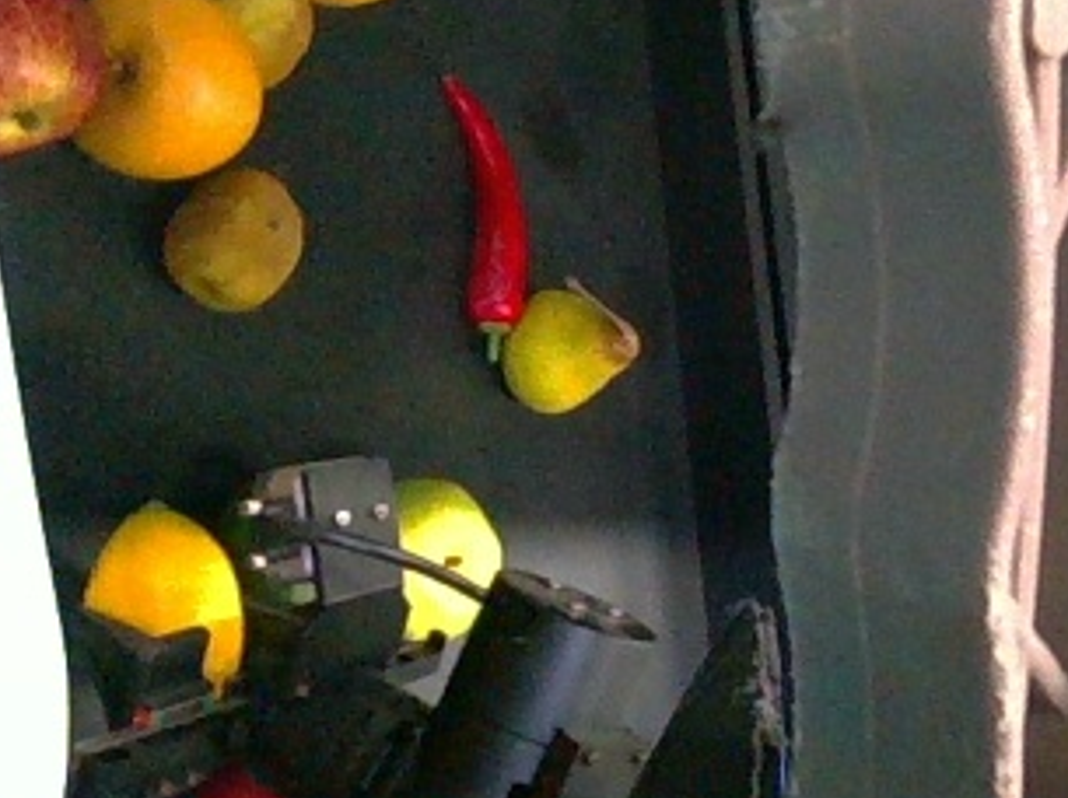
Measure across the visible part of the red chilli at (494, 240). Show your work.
Real size ≈ 13.1 cm
Opposite edges: (480, 103), (504, 326)
Size in pixels = √((504 - 480)² + (326 - 103)²) = 224 px
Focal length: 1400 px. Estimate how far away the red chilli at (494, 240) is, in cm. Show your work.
Depth = focal length · real size / size in pixels = 1400 · 13.1 / 224 = 81.9 cm
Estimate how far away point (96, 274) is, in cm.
57.1
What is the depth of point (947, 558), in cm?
6.1
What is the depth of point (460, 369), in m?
0.77
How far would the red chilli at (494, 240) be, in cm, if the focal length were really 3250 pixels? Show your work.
Depth = focal length · real size / size in pixels = 3250 · 13.1 / 224 = 190.1 cm
